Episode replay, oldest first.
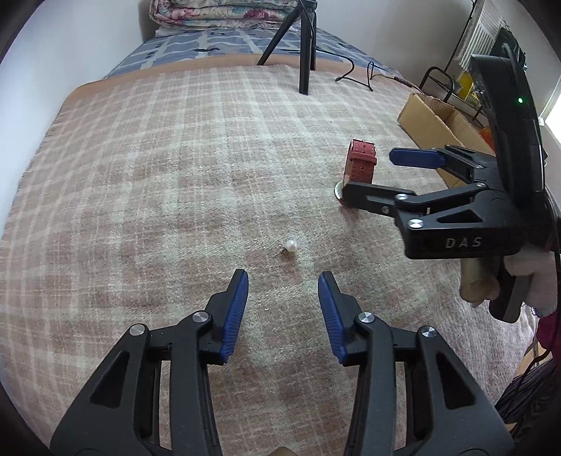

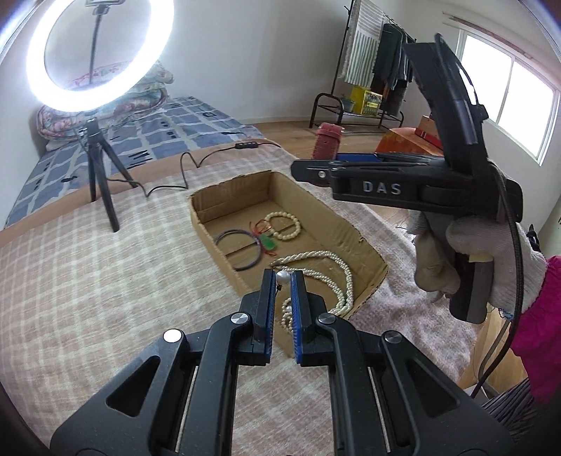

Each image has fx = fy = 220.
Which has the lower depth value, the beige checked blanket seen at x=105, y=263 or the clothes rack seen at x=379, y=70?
The beige checked blanket
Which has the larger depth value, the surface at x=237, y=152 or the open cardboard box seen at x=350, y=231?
The surface at x=237, y=152
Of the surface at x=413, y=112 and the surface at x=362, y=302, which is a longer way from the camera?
The surface at x=413, y=112
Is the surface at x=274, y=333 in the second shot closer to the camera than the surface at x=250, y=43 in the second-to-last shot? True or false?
True
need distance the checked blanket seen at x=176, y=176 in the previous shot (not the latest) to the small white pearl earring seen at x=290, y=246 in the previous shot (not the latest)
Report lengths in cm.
~11.9 cm
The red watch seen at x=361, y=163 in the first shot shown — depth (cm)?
~15.1 cm
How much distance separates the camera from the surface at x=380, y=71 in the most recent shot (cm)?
~162.9 cm
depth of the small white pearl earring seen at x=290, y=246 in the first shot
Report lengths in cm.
~15.6 cm
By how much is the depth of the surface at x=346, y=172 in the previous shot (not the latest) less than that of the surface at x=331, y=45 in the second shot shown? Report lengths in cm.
146.0 cm
